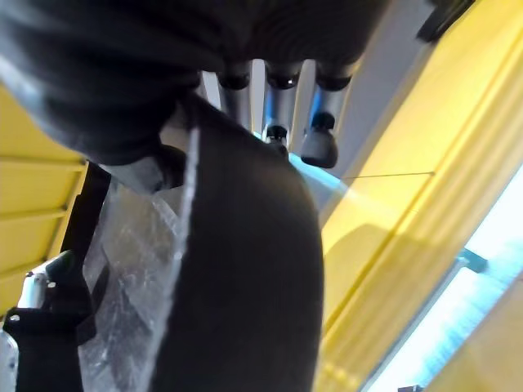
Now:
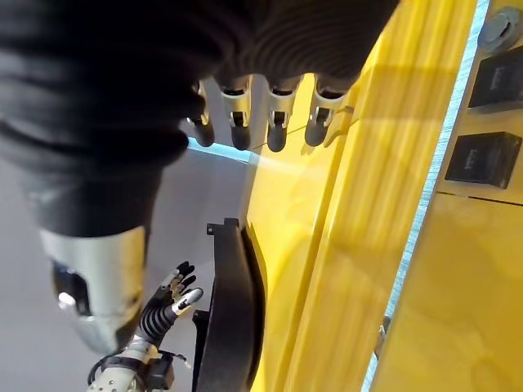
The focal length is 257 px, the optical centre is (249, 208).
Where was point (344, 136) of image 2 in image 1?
[435, 175]
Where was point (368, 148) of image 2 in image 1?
[449, 186]
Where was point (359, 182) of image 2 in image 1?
[435, 203]
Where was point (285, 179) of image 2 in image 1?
[378, 198]
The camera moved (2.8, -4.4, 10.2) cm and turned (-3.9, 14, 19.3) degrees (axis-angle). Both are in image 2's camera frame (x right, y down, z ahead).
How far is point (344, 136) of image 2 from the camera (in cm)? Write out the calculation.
Match in image 1: (435, 175)
Lens distortion: small
Without the rotation = (435, 175) rotated by (3.9, -14, -19.3) degrees = (335, 119)
Shift in y = 119 − 136 = -17 px
Pixels from centre = 119 − 208 = -89 px
Depth = (focal length × move down − pixels from centre × move ahead) / shift = (257 × (-4.4) − (-89) × 10.2) / (-17) = (-1130.8 − (-907.8)) / (-17) = -223 / (-17) = 13.1 cm
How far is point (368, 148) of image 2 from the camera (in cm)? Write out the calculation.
Match in image 1: (449, 186)
Lens distortion: small
Without the rotation = (449, 186) rotated by (3.9, -14, -19.3) degrees = (348, 125)
Shift in y = 125 − 148 = -23 px
Pixels from centre = 125 − 208 = -83 px
Depth = (focal length × move down − pixels from centre × move ahead) / shift = (257 × (-4.4) − (-83) × 10.2) / (-23) = (-1130.8 − (-846.6)) / (-23) = -284.2 / (-23) = 12.4 cm
